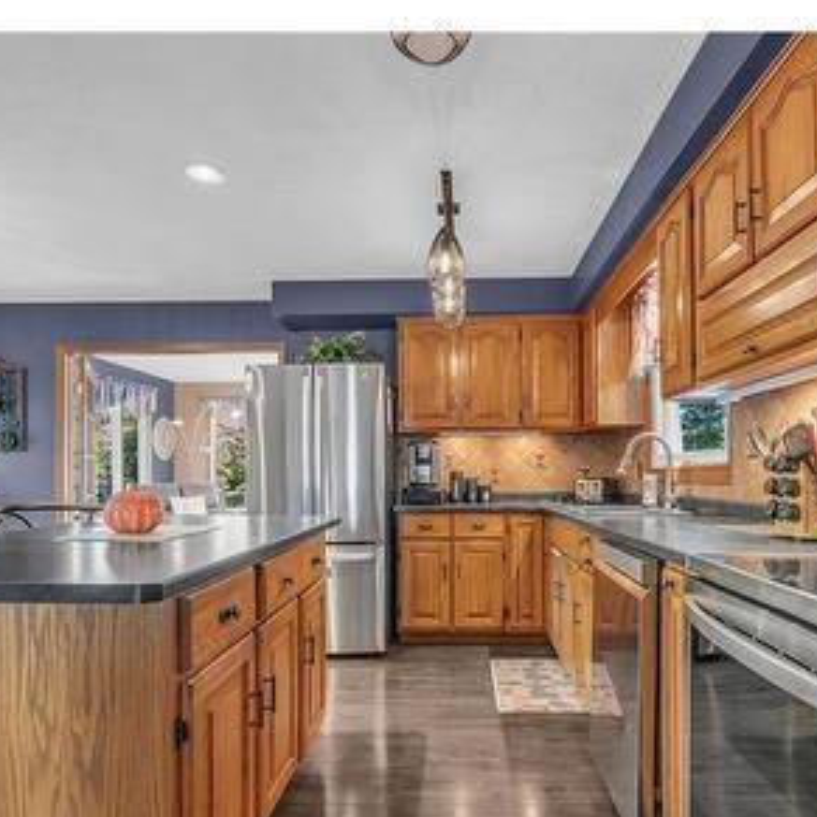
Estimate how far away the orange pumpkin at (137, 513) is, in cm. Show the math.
Opposite edges: (102, 512), (165, 512)
Physical size ≈ 18.6 cm
Size in pixels = 165 - 102 = 63 px
Focal length ≈ 730 px
Depth = focal length · physical size / size in pixels = 730 · 18.6 / 63 = 215.5 cm
